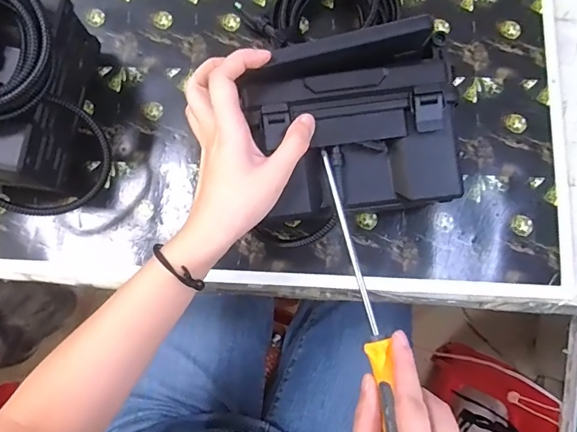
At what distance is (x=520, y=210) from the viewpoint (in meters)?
0.44

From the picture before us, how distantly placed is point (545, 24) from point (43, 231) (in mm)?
554

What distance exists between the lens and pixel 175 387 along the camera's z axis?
534 millimetres

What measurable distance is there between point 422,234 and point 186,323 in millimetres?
315

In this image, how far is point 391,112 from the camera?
347 millimetres

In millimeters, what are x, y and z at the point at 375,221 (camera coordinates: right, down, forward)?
(84, 5, 438)

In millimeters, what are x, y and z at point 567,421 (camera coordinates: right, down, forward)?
(256, 189, 425)

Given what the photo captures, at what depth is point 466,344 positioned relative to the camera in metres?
1.08

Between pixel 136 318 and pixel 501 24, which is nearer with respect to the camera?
pixel 136 318

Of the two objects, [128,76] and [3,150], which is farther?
[128,76]

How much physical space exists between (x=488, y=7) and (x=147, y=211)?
0.41 meters

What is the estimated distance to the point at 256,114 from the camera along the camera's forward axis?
1.115 feet

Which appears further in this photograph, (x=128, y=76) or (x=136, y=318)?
(x=128, y=76)

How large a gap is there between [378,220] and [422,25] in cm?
17.9

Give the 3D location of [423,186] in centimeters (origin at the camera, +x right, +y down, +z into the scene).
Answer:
(10.5, -2.3, 35.5)

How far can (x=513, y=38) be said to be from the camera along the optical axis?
0.47 metres

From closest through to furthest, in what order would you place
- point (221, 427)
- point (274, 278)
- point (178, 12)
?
point (274, 278)
point (178, 12)
point (221, 427)

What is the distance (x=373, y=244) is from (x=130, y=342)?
9.27 inches

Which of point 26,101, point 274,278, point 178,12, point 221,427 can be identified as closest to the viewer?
point 26,101

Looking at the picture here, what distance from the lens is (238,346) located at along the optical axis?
57.6 cm

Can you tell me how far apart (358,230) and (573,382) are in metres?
0.24

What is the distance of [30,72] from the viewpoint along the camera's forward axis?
32.7 centimetres

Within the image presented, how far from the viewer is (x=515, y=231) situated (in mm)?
437
